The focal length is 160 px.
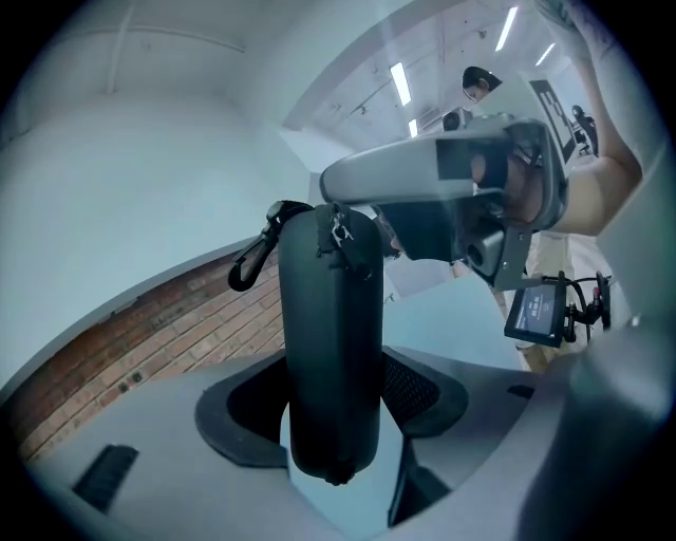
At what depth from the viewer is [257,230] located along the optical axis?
2.514 feet

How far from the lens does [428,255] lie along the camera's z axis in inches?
4.54

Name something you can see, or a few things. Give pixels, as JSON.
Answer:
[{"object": "case", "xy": [333, 348]}]
